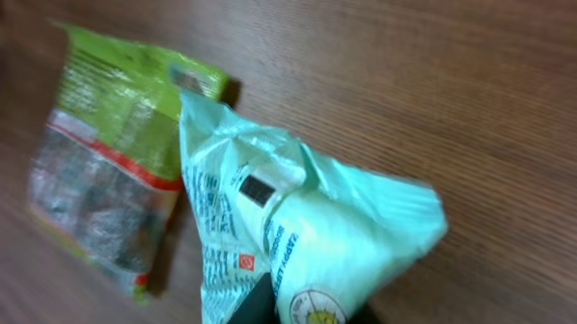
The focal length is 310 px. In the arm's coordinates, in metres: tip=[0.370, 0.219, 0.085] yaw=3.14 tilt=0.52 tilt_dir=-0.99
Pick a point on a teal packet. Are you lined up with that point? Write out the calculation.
Teal packet: at (310, 220)
Going straight down, the gripper lands at: (305, 287)
Error right in the image ≈ 0.007 m
Error up in the image ≈ 0.023 m
Image right, in the arm's axes = (cos(yaw), sin(yaw)) = (cos(3.14), sin(3.14)) = (-1.000, 0.002)
Image up, in the arm's axes = (-sin(yaw), cos(yaw)) = (-0.002, -1.000)
Move = error right × image right + error up × image up = 0.007 × (-1.000, 0.002) + 0.023 × (-0.002, -1.000) = (-0.007, -0.023) m
Goal = tip + move = (0.370, 0.219) + (-0.007, -0.023) = (0.363, 0.196) m
Length of the move = √((-0.007)² + (-0.023)²) = 0.024 m
Lined up (within 0.02 m)? 0.024 ≥ 0.02, so no
